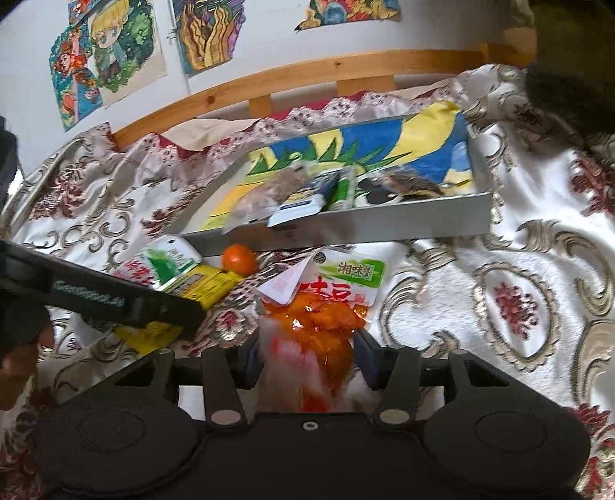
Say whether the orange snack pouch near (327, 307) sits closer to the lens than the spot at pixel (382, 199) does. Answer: yes
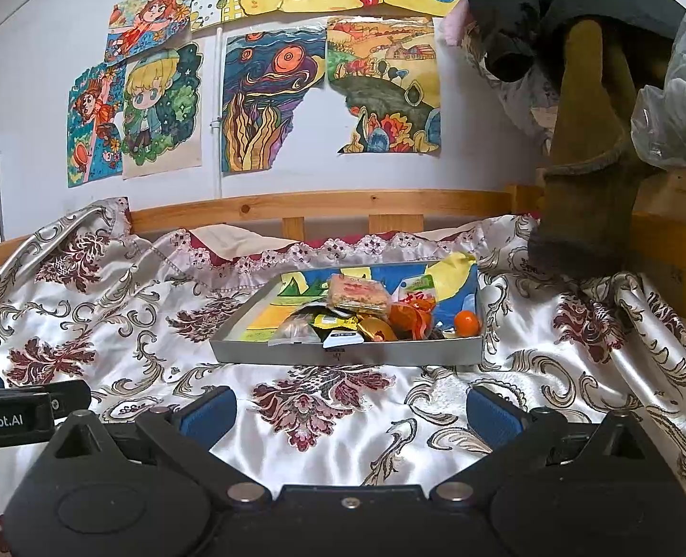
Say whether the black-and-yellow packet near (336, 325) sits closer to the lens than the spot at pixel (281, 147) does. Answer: yes
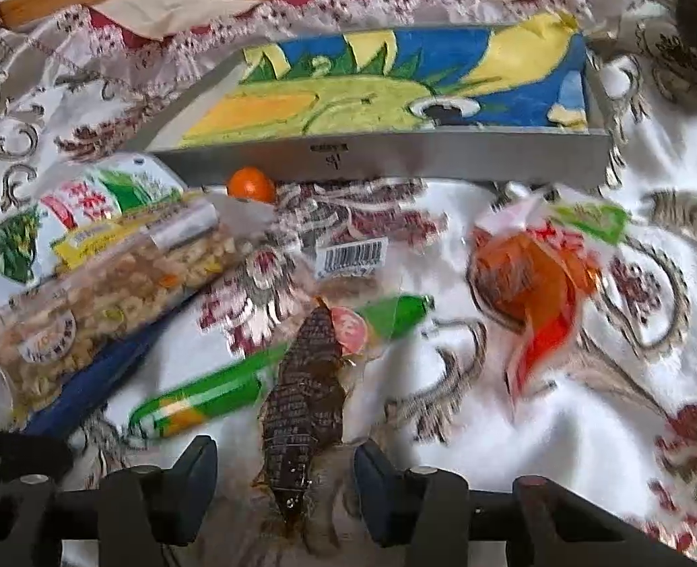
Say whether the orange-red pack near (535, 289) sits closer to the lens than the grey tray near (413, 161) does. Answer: yes
